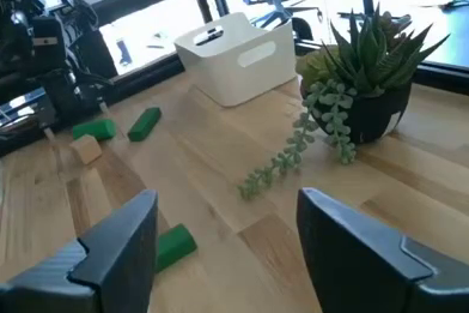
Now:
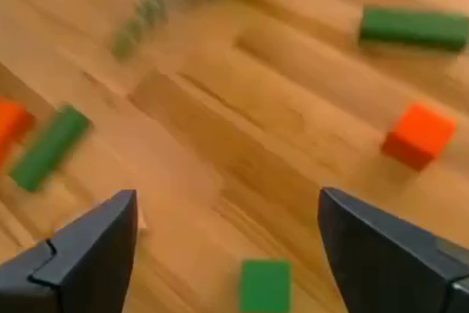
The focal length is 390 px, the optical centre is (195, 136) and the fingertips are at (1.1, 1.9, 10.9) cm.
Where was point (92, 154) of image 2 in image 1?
[186, 275]
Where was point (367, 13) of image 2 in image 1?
out of view
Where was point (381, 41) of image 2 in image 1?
out of view
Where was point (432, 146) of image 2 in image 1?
out of view
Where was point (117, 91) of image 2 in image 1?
[232, 227]
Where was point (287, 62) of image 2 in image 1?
[420, 227]
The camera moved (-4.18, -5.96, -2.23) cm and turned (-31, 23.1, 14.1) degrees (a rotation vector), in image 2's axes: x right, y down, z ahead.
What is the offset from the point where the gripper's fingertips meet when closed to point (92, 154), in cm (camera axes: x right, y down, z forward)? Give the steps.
In image 1: (186, 275)
Lens distortion: small
Corrected for the turn = (186, 275) rotated by (31, -23.1, -14.1) degrees = (30, 78)
Shift in y = 78 - 154 = -76 px
Pixels from centre = 78 - 136 = -58 px
Depth = (focal length * move down - pixels from centre * move ahead) / shift = (390 * (-5.96) - (-58) * (-2.23)) / (-76) = (-2324.4 - 129.34) / (-76) = -2453.74 / (-76) = 32.3 cm
Right of the camera = (x - centre x) * depth / focal length = (92 - 195) * 32.3 / 390 = -8.5 cm
Down from the camera = (y - centre y) * depth / focal length = (154 - 136) * 32.3 / 390 = 1.5 cm
From the fingertips = (right, down, depth) - fingertips = (-8.5, 1.5, 32.3) - (1.1, 1.9, 10.9) = (-9.6, -0.4, 21.4) cm
Would the fingertips close on that exact spot? no
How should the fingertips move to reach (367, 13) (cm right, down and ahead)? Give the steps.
In image 1: out of view, so can't triangulate
Depth by eye: about 31.3 cm
Right of the camera: about 14.0 cm
Down from the camera: about -9.9 cm
From the fingertips = (right, down, depth) - fingertips = (14.0, -9.9, 31.3) - (1.1, 1.9, 10.9) = (12.9, -11.8, 20.4) cm
Would the fingertips close on that exact spot? no
